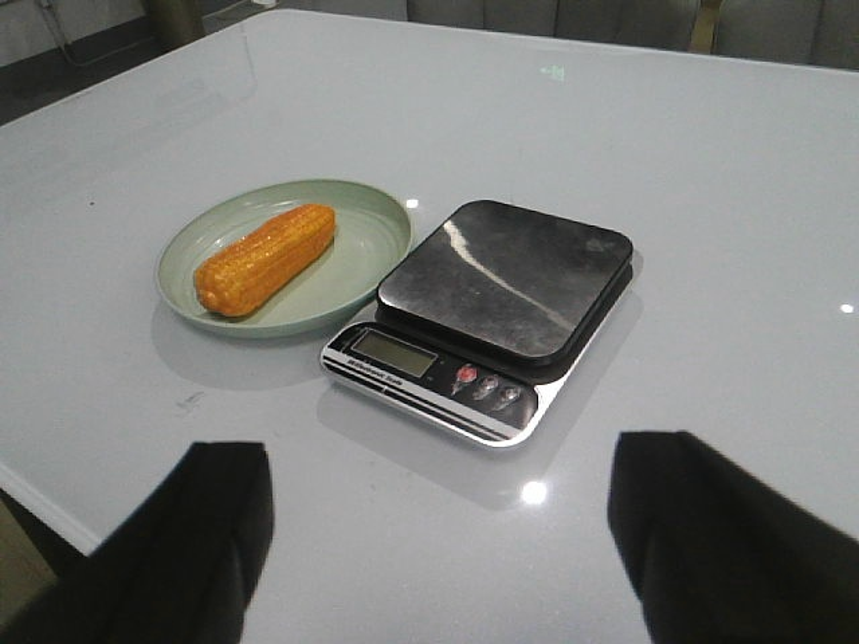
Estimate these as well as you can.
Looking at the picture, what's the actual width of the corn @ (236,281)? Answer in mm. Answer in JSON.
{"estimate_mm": 45}
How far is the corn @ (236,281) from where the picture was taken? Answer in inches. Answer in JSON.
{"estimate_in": 18.0}
